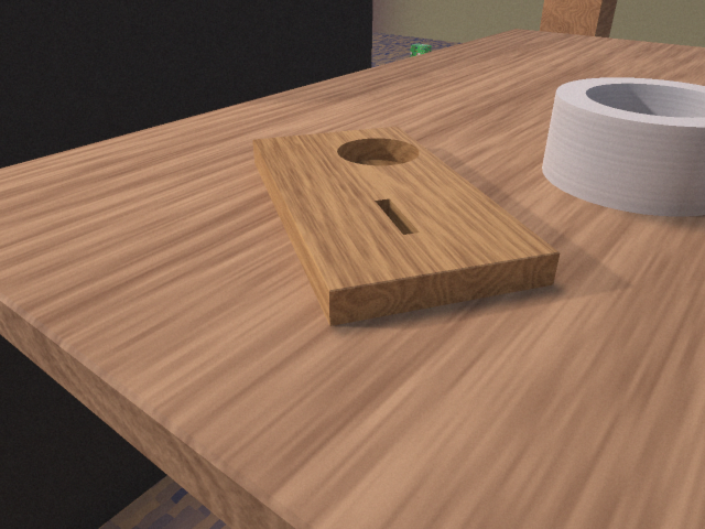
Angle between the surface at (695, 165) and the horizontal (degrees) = 90
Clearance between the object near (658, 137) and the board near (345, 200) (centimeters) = 7
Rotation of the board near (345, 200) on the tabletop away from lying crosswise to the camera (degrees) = 73
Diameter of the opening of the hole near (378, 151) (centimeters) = 5
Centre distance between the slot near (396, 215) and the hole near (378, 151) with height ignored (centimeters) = 9
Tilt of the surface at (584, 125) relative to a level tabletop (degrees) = 90
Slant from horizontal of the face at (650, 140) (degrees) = 90
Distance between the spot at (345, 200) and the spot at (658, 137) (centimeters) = 16
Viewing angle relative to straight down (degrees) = 59
